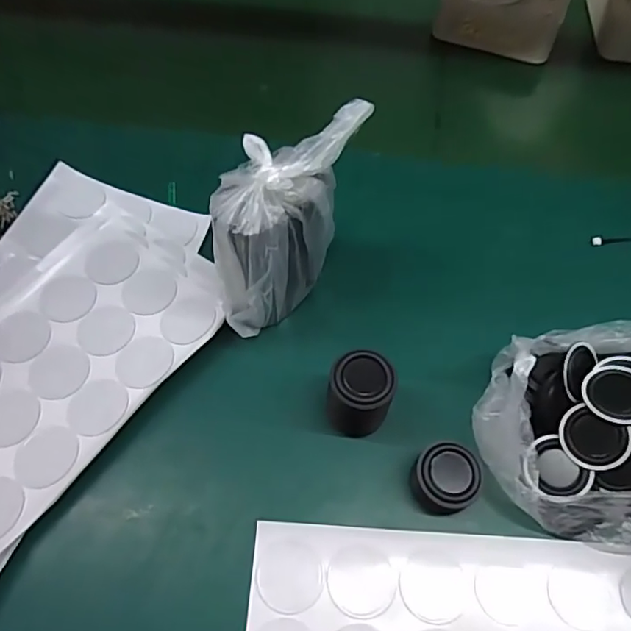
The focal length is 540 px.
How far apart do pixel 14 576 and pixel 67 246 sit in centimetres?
23.2

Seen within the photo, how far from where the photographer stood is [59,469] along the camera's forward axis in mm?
331

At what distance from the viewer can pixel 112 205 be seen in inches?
17.20

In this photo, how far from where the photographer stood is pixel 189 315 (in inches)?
15.17

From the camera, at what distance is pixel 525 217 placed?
44.9cm

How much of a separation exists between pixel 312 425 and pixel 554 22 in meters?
0.46

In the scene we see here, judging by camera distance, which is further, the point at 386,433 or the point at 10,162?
the point at 10,162

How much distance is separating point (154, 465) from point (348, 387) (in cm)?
13.5

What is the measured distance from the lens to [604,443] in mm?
315

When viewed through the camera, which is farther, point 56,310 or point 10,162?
point 10,162

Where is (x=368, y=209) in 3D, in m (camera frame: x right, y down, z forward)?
(0.044, -0.088, 0.447)

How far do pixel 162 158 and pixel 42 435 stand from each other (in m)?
0.26

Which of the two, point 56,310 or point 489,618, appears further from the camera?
point 56,310

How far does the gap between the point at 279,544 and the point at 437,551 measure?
3.66 inches

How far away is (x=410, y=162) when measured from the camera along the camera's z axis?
47.0 cm

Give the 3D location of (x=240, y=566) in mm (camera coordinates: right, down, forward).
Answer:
(-44, 147, 314)

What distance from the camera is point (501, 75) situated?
0.59 m

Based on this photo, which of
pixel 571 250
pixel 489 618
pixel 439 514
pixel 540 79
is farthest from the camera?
pixel 540 79

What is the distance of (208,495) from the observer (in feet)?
1.10

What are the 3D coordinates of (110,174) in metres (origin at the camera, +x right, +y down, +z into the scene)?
(-0.172, -0.118, 0.451)

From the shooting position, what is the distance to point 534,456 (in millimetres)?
331

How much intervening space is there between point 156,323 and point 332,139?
0.594 ft

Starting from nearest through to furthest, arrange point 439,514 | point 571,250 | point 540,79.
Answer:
point 439,514 → point 571,250 → point 540,79
